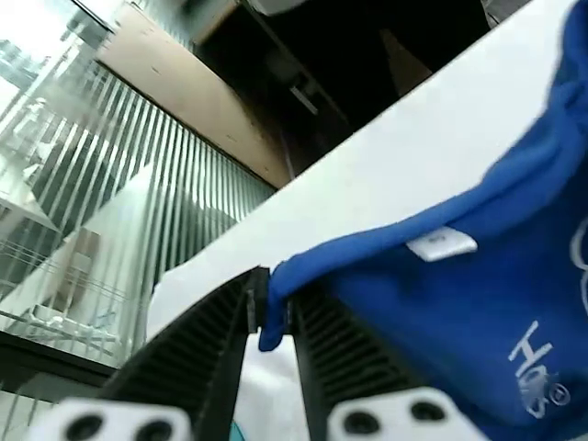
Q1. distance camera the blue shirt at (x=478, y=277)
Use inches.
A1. About 6.4 inches

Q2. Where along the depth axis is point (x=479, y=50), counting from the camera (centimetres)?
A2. About 51.8 centimetres

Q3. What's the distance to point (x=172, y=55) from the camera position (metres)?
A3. About 1.702 metres

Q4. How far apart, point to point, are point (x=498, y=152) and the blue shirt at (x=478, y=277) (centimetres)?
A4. About 31.1 centimetres

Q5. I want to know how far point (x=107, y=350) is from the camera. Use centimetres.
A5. About 71.6 centimetres

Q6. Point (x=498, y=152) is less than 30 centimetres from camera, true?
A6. No

